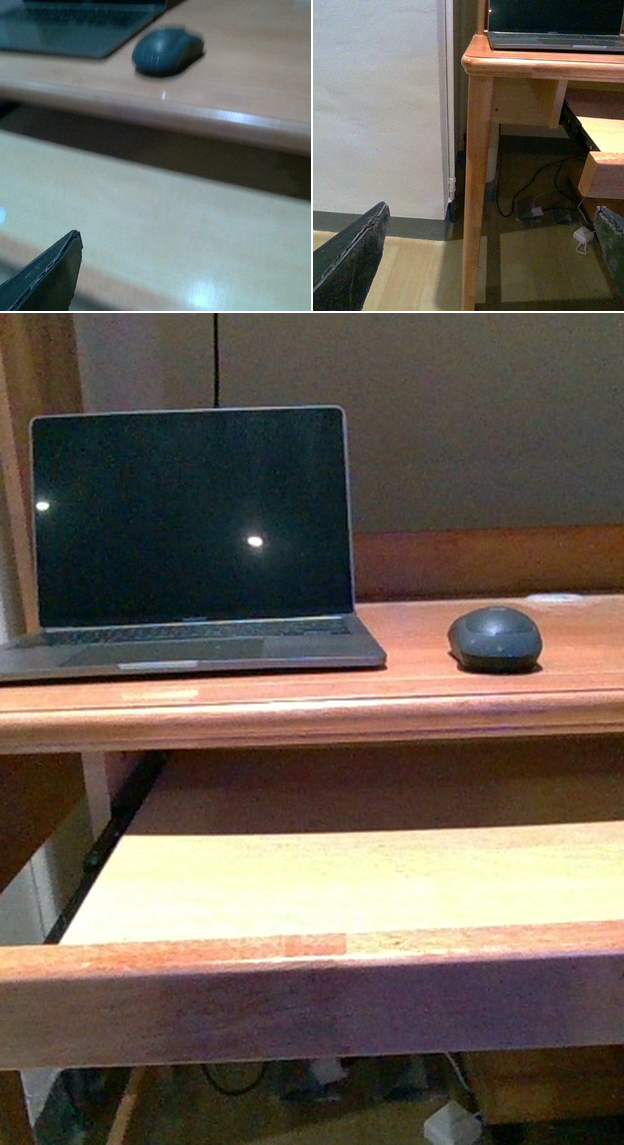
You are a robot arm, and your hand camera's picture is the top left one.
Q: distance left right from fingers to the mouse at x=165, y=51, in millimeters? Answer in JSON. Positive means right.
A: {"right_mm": -17}
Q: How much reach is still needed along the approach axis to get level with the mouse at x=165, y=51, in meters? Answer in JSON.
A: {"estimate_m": 0.251}
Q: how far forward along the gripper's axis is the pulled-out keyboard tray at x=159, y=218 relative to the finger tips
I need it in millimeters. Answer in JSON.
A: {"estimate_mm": 136}
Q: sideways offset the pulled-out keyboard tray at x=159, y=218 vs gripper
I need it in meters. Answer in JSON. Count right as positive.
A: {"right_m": -0.021}
